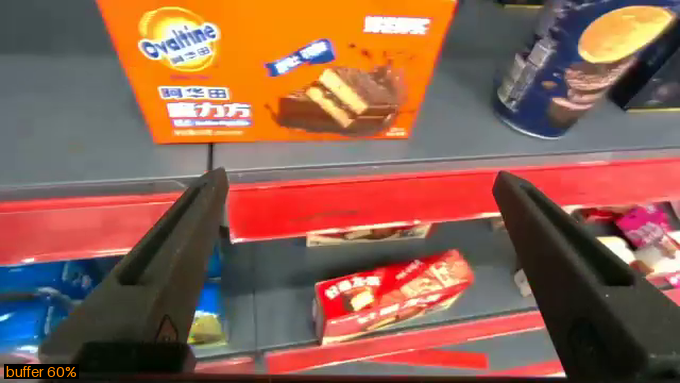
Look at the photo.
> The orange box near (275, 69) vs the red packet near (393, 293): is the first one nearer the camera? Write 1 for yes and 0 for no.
1
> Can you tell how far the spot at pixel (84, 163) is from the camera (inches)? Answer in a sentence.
The depth is 8.7 in.
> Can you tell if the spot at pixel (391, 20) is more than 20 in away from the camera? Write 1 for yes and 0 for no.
0
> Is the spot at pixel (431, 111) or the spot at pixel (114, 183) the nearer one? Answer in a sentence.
The spot at pixel (114, 183) is nearer the lens.
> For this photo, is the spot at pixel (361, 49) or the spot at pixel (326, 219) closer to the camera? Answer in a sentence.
The spot at pixel (361, 49) is closer.
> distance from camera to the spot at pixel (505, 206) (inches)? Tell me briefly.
Roughly 4.5 in.
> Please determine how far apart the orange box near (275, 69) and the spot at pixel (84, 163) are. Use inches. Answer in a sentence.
It comes to 5.4 in.
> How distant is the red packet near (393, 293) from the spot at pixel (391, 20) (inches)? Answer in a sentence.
The distance is about 15.7 in.
